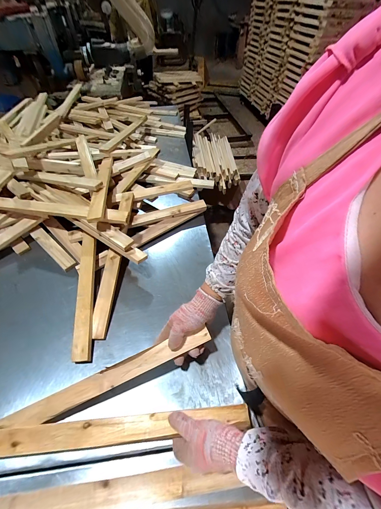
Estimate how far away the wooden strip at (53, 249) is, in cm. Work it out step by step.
Opposite edges: (34, 229), (72, 268)
Actual size ≈ 17.8 cm
Size in pixels = √((72 − 34)² + (268 − 229)²) = 54 px
Focal length ≈ 220 px
Distance from the camera = focal length × actual size ÷ size in pixels = 220 × 17.8 ÷ 54 = 72.5 cm
